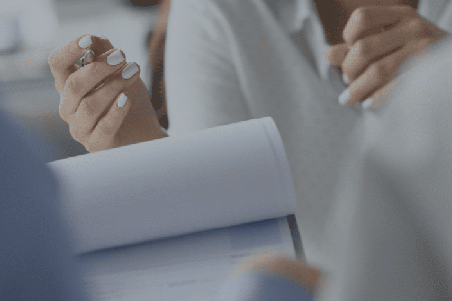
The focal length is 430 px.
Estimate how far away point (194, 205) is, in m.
0.364
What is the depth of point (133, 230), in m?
0.369
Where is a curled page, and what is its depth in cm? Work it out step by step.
Pixel: (177, 185)
Opposite edges: (63, 204), (287, 165)
Apparent size = √((287 − 63)² + (204 − 165)²) = 227 px
True size ≈ 19.5 cm
Distance from the camera = focal length × true size ÷ apparent size = 430 × 19.5 ÷ 227 = 36.9 cm
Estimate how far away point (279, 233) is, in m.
0.371
